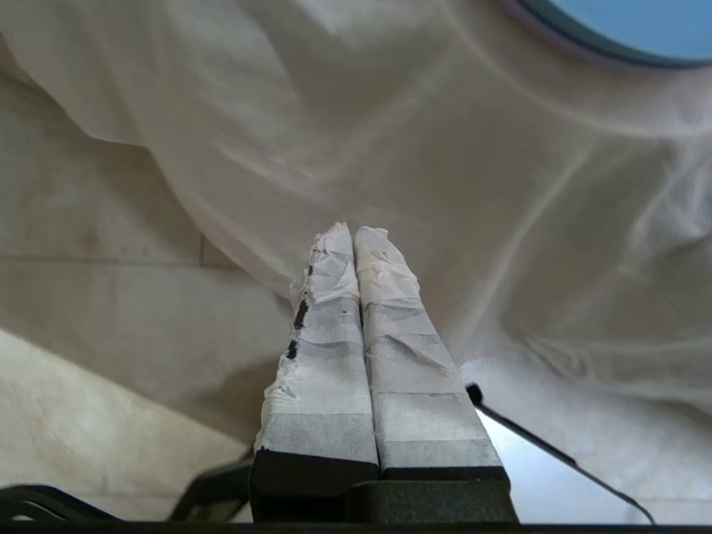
Which one is less deep in the scene, point column 617, row 440 or point column 144, row 340?

Point column 144, row 340 is closer to the camera.

From where this photo was taken, how far away is point column 581, row 103?

Its depth is about 23.3 cm.

Estimate the camera's range to point column 405, row 236.

Looks like 33.4 cm.

What's the camera's distance to point column 240, row 417?

Looks like 68.2 cm.

Determine whether point column 670, row 224 or point column 291, row 213 is closer to the camera.

It's point column 670, row 224.

Taking depth into account, what's the distance between point column 670, row 224 and point column 144, row 340?

About 62.2 cm.

